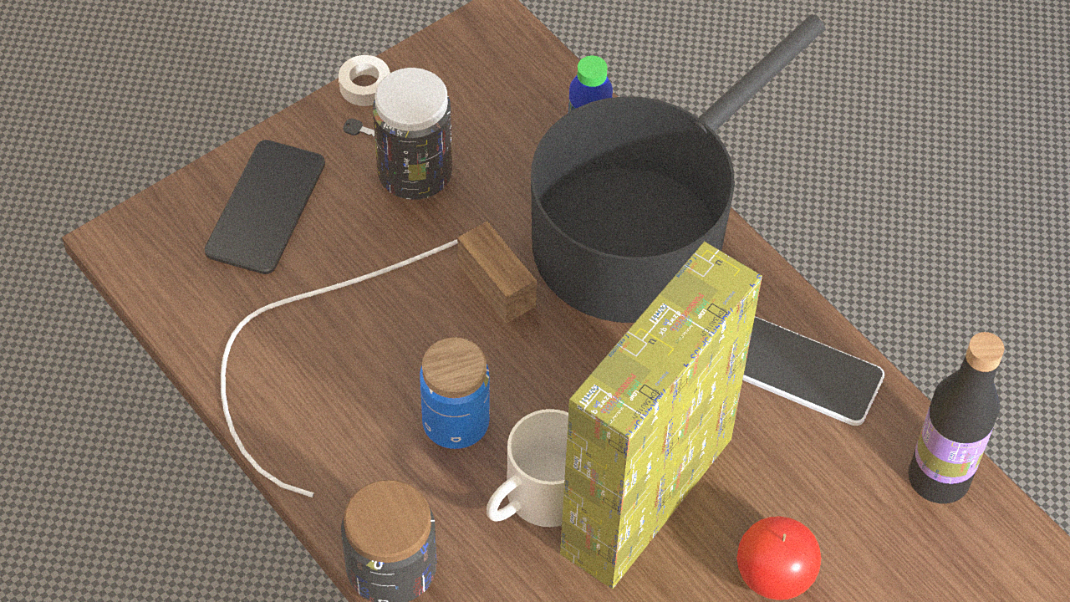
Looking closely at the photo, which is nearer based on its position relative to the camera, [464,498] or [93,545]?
[464,498]

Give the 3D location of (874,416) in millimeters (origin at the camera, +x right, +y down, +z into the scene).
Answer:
(330, 113, 2054)

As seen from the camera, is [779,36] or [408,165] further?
[779,36]

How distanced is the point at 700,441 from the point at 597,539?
13.4cm

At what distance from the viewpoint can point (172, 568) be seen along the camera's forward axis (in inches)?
112.91

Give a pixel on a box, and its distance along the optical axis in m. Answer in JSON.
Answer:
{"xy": [656, 413], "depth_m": 1.747}

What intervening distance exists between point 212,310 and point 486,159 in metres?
0.332

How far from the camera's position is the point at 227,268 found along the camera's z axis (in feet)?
7.013

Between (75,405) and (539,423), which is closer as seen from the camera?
(539,423)

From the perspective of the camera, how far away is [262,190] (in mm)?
2183

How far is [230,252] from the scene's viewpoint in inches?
84.19

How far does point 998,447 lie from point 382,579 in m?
1.366

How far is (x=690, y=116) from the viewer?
6.926ft

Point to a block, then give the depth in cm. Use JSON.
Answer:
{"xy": [496, 272], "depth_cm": 208.2}

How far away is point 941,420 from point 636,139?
46.8 centimetres

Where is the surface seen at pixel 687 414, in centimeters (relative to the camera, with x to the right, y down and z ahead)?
(13.3, 9.9, 183.7)

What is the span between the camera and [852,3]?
345.3cm

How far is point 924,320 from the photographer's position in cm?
311.2

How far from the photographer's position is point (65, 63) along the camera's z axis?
11.005ft
